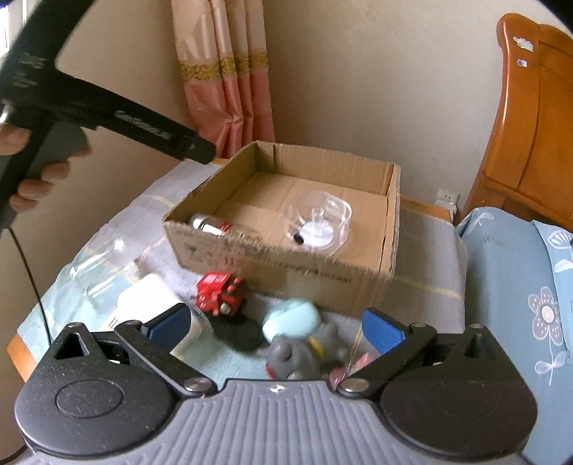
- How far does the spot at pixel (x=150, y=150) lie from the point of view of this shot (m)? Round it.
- 0.66 metres.
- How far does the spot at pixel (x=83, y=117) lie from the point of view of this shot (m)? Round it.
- 0.10 metres.
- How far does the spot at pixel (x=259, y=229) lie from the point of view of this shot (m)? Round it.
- 0.36 metres.
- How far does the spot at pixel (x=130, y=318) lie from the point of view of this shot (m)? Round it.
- 0.24 metres.
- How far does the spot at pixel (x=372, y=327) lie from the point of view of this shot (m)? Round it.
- 0.12 metres.
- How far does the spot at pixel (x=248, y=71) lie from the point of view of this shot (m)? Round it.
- 0.62 metres.
